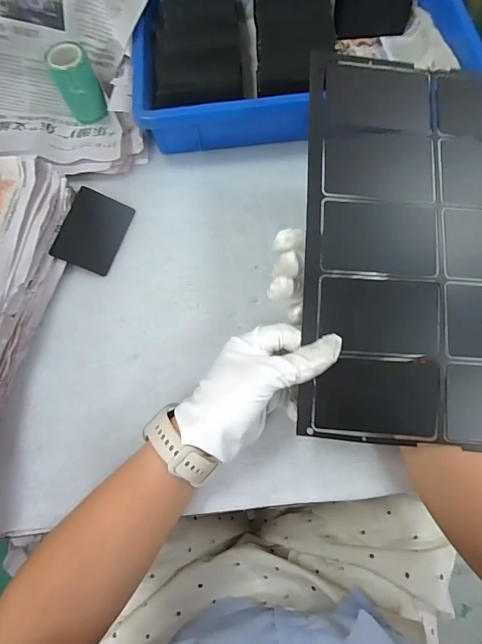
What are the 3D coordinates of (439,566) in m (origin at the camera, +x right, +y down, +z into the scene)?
(0.199, 0.244, 0.355)

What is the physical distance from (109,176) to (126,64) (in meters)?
0.121

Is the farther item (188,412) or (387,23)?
(387,23)

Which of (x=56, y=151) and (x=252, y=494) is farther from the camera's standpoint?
(x=56, y=151)

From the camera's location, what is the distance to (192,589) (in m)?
0.381

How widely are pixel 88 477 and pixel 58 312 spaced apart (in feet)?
0.508

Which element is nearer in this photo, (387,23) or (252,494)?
(252,494)

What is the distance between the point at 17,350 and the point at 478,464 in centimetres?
38.3

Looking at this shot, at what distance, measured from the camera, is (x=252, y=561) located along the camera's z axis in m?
0.379

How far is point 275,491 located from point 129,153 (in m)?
0.378

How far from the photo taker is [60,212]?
0.355m

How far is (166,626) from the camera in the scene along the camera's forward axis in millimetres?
370

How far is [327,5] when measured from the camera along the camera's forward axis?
45.1 centimetres

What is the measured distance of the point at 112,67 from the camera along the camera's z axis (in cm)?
39.7

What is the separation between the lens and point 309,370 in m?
0.251

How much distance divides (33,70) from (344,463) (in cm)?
52.4

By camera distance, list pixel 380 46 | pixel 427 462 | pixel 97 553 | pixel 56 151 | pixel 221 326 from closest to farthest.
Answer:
pixel 97 553, pixel 427 462, pixel 221 326, pixel 56 151, pixel 380 46

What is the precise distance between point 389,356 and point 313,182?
0.144 m

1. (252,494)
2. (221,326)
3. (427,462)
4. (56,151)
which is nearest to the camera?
(427,462)

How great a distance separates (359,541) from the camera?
1.197 ft

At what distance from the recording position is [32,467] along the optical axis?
0.304 metres

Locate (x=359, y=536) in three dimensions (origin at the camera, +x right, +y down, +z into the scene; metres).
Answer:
(0.123, 0.223, 0.371)

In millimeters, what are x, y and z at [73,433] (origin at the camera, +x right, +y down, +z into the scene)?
(-148, 99, 314)
